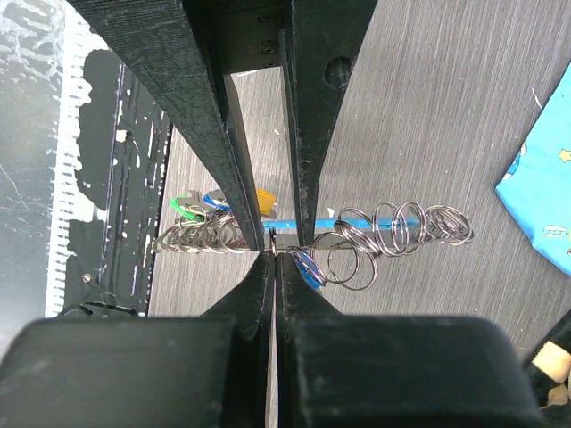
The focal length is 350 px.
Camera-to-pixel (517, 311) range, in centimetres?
Around 39.7 cm.
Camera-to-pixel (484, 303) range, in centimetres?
Around 39.9 cm.
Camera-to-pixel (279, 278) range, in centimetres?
Around 11.2 cm.
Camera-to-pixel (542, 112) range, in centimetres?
Around 35.4 cm.
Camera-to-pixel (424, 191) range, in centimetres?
Around 38.2 cm.
